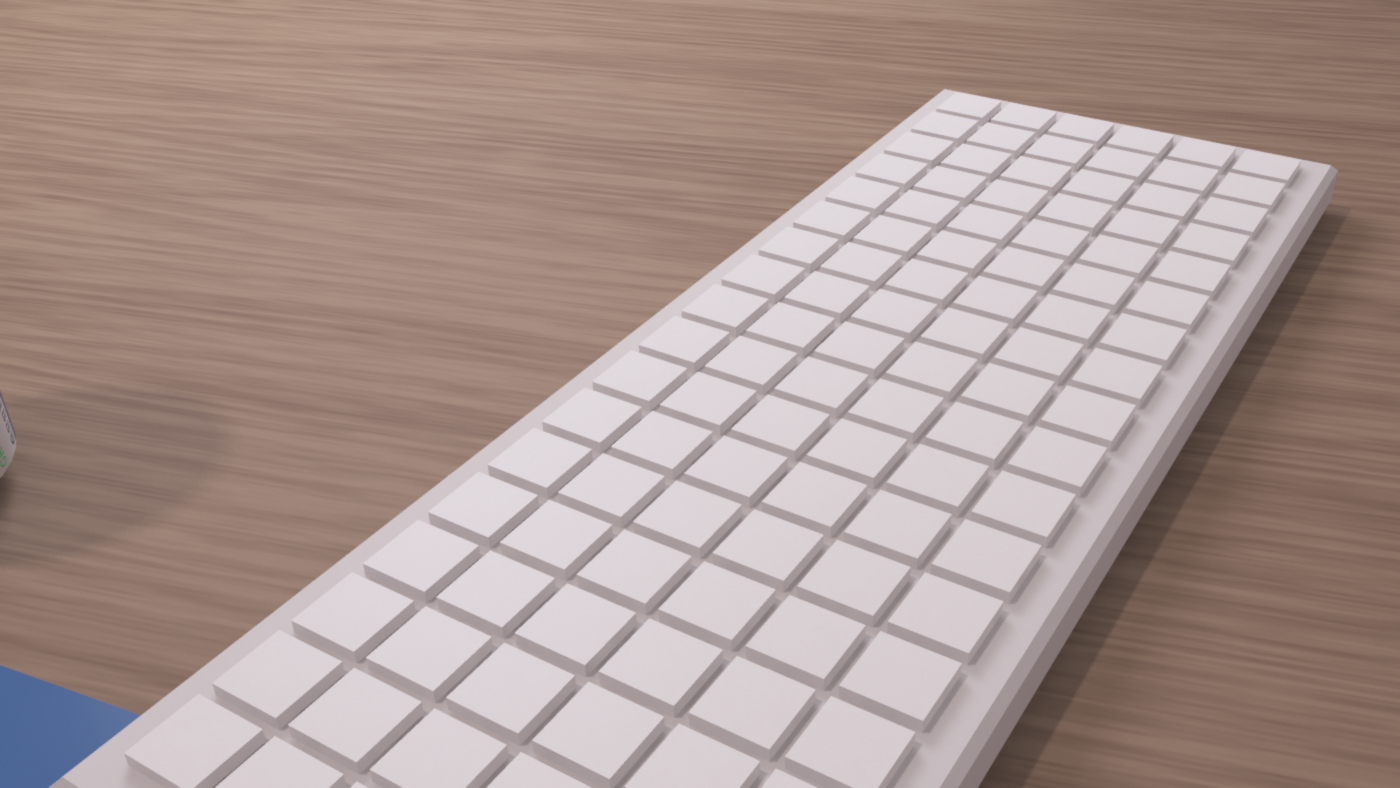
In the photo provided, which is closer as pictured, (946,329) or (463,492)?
(463,492)

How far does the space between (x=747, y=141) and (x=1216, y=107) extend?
0.169m

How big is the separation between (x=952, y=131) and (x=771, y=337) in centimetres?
13.8

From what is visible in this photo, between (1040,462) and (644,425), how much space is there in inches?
3.39

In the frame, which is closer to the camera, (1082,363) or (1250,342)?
(1082,363)

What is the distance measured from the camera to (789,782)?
0.230 m

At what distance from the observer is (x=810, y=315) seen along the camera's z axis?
1.161 ft

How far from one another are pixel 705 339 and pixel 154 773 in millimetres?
162

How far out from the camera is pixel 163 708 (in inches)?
9.87

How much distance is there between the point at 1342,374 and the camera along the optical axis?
36.0cm

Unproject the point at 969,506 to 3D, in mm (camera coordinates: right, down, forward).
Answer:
(56, 23, 293)

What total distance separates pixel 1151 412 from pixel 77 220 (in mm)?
333

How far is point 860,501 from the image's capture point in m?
0.295

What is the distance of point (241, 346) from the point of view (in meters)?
0.385

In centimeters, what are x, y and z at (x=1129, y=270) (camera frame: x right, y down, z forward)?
(11.2, -3.2, 36.9)

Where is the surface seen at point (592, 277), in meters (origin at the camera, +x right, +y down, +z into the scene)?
(-0.031, -0.034, 0.412)

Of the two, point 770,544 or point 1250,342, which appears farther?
point 1250,342

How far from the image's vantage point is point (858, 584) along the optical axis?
269mm

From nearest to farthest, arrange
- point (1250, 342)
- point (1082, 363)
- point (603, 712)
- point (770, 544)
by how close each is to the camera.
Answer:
point (603, 712), point (770, 544), point (1082, 363), point (1250, 342)

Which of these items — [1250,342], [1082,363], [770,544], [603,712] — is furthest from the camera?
[1250,342]

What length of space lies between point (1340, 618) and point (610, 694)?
5.90 inches

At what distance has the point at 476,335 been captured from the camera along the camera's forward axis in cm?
38.7

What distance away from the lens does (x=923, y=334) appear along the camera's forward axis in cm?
34.5
